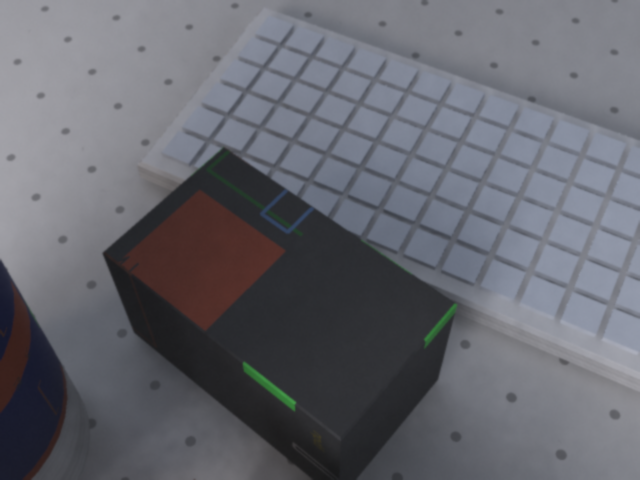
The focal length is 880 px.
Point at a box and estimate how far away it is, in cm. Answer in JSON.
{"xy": [282, 315], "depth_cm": 32.8}
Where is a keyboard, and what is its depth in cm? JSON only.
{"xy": [436, 181], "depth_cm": 43.0}
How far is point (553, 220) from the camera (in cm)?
41.9
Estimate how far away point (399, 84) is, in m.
0.46
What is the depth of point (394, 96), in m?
0.46
